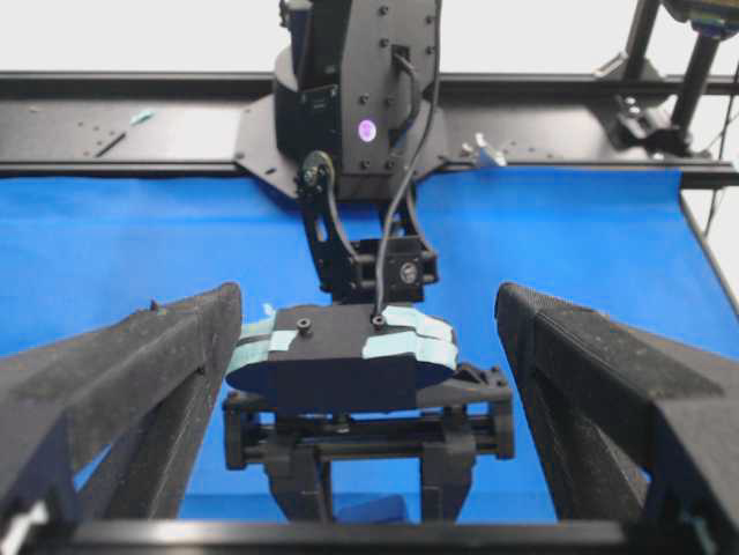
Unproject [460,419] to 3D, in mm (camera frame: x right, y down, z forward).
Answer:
(43, 61, 305)

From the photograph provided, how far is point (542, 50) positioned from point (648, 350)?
2.756 feet

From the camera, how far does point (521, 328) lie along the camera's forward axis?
14.6 centimetres

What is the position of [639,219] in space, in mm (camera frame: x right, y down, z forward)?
(253, -48, 660)

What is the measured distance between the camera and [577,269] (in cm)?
61.5

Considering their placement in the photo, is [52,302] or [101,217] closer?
[52,302]

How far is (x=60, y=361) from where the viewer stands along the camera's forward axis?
0.358 ft

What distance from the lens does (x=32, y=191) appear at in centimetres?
66.7

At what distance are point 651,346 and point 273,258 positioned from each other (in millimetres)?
521

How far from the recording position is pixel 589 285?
1.979 ft

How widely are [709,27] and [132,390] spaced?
454 millimetres

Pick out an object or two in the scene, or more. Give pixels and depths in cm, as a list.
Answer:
- block (372, 509): 41.2 cm
- black frame rail (139, 128): 75.5 cm

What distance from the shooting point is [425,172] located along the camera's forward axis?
26.30 inches

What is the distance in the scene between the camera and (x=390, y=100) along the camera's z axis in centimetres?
35.8

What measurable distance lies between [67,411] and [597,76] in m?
0.806

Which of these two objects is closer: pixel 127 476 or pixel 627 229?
pixel 127 476

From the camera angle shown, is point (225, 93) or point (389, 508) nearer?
point (389, 508)

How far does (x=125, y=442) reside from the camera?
133mm
